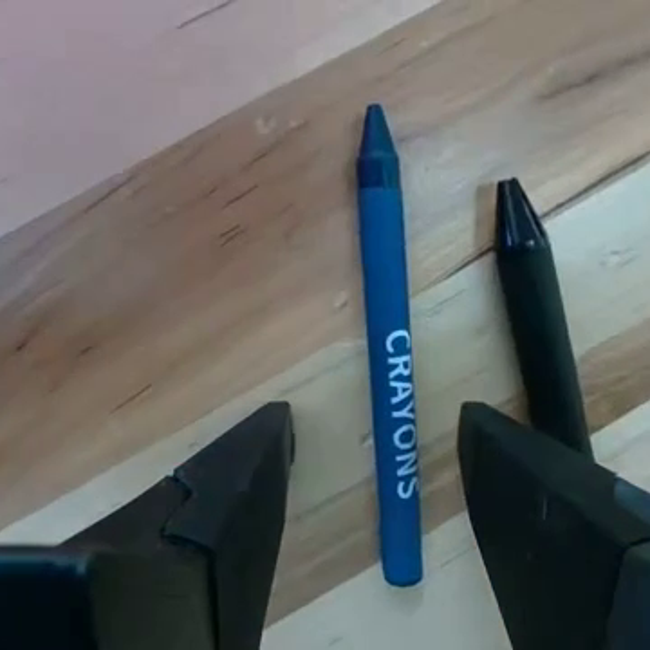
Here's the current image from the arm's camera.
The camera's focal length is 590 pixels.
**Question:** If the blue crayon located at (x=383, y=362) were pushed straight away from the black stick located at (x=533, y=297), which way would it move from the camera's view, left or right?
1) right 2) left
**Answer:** 2

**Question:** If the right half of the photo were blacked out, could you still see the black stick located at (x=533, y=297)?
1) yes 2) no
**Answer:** 2

